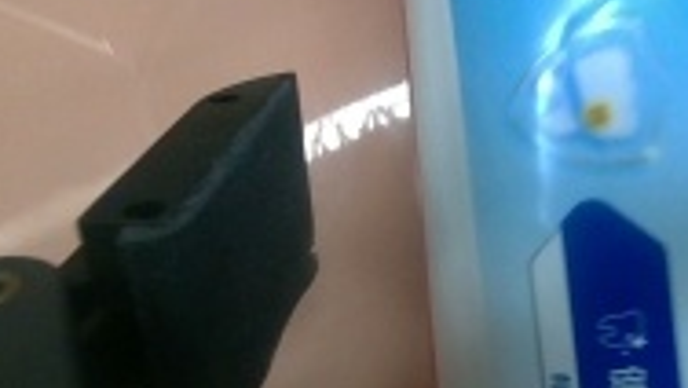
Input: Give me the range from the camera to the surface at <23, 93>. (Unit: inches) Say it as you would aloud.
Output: Six inches.
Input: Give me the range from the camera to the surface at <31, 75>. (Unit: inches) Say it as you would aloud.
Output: Six inches.
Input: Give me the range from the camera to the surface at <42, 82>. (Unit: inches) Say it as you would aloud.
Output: Six inches.
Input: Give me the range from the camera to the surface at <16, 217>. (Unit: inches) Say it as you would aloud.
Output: Six inches.
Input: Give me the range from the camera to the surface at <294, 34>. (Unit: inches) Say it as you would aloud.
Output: Six inches.
